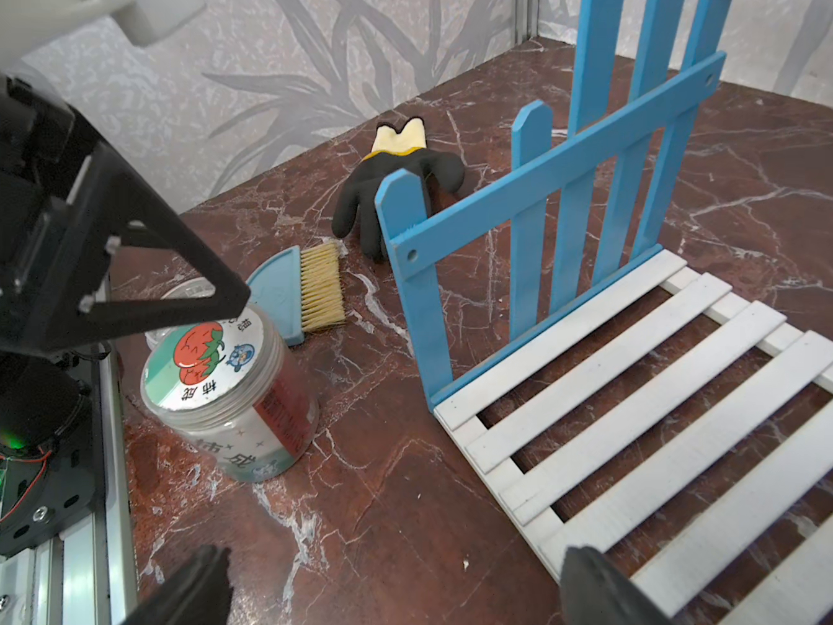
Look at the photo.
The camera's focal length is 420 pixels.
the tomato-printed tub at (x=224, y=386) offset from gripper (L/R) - Left: 97 mm.
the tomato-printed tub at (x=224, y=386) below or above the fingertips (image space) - Above.
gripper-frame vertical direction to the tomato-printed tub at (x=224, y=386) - Down.
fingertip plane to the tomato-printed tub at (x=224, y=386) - 130 mm.
